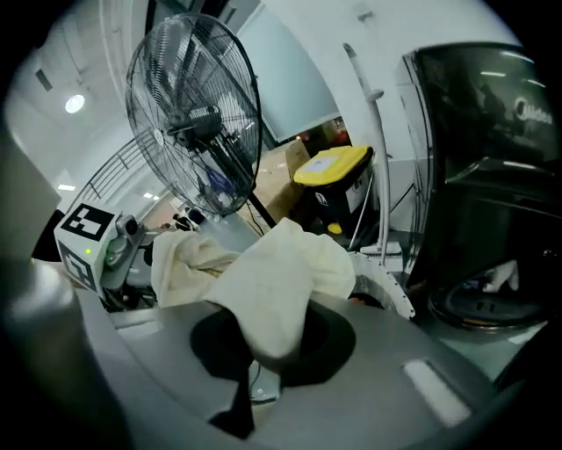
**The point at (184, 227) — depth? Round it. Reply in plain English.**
The picture puts the point at (184, 227) at a depth of 333 cm.

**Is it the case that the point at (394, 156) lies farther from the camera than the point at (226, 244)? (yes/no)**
No

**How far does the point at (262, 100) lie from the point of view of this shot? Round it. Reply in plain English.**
The distance from the camera to the point at (262, 100) is 108 cm.

